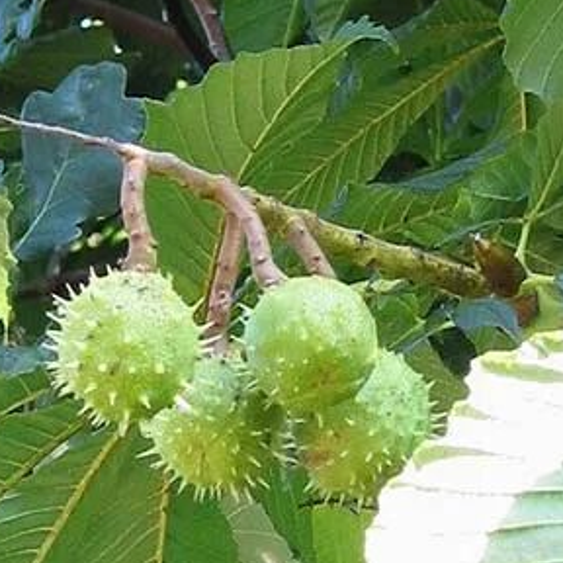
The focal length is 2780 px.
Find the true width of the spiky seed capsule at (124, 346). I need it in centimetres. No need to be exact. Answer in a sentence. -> The physical width of the spiky seed capsule at (124, 346) comes out to 5 cm.
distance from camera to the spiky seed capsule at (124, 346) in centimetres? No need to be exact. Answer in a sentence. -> The spiky seed capsule at (124, 346) sits 85 cm from the camera.
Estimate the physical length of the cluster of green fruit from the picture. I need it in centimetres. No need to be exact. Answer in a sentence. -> The overall length of the cluster of green fruit works out to 12 cm.
